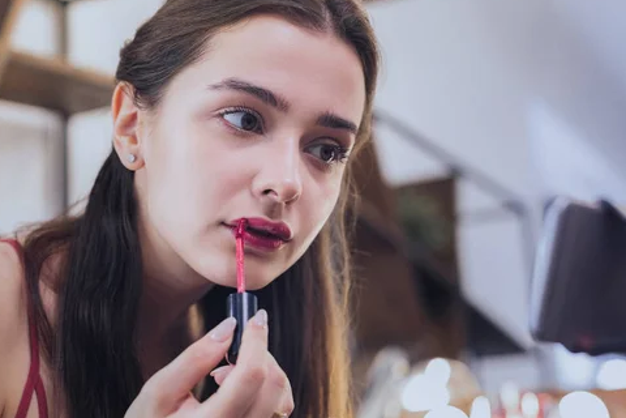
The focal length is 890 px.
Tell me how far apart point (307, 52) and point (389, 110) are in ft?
16.5

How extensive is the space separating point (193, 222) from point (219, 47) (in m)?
0.21

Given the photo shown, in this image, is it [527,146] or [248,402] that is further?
[527,146]

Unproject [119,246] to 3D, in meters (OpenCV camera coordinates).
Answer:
(-0.25, 0.05, 1.17)

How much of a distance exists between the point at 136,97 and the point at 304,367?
48cm

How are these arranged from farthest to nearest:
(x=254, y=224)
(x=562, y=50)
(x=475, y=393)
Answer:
(x=562, y=50) → (x=475, y=393) → (x=254, y=224)

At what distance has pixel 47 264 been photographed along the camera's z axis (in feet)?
3.83

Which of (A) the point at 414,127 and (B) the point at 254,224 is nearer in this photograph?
(B) the point at 254,224

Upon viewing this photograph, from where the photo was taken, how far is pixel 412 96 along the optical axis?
20.2 ft

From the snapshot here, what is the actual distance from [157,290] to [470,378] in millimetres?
2825

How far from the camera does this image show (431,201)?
4.56 meters

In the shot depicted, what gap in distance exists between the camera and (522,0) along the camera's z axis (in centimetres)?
615

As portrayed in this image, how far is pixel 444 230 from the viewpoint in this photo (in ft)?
14.6

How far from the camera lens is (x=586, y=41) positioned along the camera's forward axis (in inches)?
248

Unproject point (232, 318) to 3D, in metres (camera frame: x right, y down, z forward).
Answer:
(-0.08, 0.10, 0.86)

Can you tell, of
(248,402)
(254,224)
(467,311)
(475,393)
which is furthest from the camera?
(467,311)

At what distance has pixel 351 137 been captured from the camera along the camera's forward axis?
111 cm

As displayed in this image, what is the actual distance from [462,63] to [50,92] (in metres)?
4.41

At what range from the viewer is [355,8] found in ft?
3.86

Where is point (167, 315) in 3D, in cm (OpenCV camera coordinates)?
(-21, 15, 130)

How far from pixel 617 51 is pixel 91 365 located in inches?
227

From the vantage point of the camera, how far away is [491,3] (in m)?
6.25

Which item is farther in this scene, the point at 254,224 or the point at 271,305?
the point at 271,305
